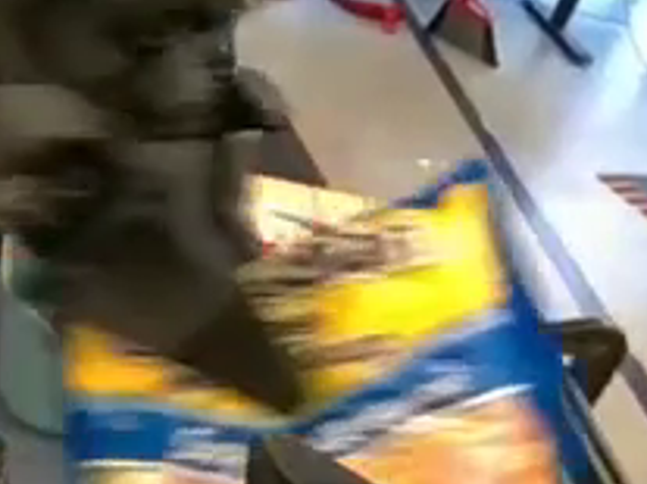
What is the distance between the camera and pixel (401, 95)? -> The range from the camera to pixel (401, 95) is 142.8 inches.
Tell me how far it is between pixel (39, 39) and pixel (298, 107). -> Pixel (298, 107) lies at a distance from pixel (39, 39) of about 118.0 inches.
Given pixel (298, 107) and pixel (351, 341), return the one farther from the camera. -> When pixel (298, 107) and pixel (351, 341) are compared by camera distance, the farther is pixel (298, 107).
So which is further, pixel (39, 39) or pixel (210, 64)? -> Comparing pixel (39, 39) with pixel (210, 64), the object at greater depth is pixel (210, 64).
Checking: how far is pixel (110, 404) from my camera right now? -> Looking through the camera, pixel (110, 404) is about 10.9 inches away.
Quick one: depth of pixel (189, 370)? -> From the lens, pixel (189, 370) is about 11.0 inches away.
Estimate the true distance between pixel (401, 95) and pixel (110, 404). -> Taking depth into account, pixel (401, 95) and pixel (110, 404) are 134.0 inches apart.
